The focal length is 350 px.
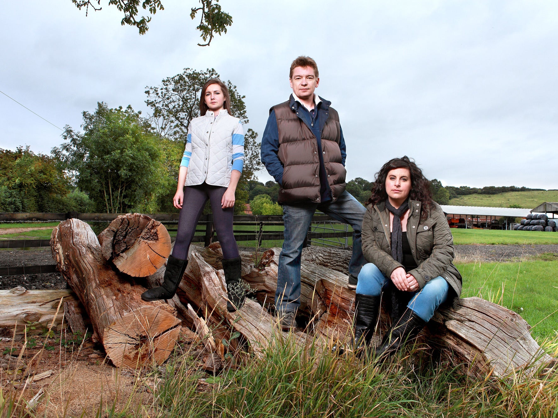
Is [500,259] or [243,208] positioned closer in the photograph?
[500,259]

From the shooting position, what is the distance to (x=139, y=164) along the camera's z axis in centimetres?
1102

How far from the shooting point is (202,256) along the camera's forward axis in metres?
4.76

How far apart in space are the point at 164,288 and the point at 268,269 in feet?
3.93

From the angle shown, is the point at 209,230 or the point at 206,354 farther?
the point at 209,230

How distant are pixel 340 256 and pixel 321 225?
16.0 feet

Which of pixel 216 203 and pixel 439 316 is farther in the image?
pixel 216 203

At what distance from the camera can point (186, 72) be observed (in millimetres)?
19503

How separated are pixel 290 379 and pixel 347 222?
1.53m

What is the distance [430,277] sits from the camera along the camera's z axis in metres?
2.27

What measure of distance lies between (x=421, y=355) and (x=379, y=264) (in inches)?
28.2

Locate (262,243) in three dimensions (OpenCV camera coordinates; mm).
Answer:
(-454, 971, 9799)

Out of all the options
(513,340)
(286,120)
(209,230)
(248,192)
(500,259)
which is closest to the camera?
(513,340)

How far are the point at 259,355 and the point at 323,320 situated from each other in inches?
44.5

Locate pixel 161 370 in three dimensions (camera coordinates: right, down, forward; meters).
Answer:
(-0.87, 1.19, 2.63)

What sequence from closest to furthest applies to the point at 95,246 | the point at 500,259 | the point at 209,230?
the point at 95,246 → the point at 209,230 → the point at 500,259

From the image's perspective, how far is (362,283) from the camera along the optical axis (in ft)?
8.01

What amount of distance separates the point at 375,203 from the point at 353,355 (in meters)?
1.25

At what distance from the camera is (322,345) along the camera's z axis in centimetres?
201

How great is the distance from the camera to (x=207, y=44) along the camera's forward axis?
228 inches

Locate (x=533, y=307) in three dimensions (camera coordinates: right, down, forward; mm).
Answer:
(3089, 1192, 4180)

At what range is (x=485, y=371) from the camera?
204 centimetres

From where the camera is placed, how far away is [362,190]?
278 inches
